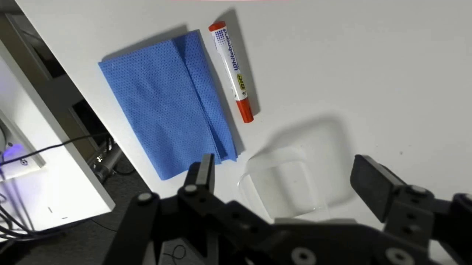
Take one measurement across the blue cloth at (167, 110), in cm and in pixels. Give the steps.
True span ≈ 12.7 cm
Edge pixels: (130, 123), (216, 95)
Span in pixels = √((216 - 130)² + (123 - 95)²) = 90 px
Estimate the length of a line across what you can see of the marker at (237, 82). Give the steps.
True span ≈ 13.3 cm
Edge pixels: (215, 22), (252, 120)
Span in pixels = √((252 - 215)² + (120 - 22)²) = 105 px
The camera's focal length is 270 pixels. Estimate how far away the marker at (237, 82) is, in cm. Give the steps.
Depth = focal length · true span / span in pixels = 270 · 13.3 / 105 = 34.2 cm
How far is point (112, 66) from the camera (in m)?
0.335
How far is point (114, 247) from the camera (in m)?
0.084
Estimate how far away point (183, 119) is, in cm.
37.5
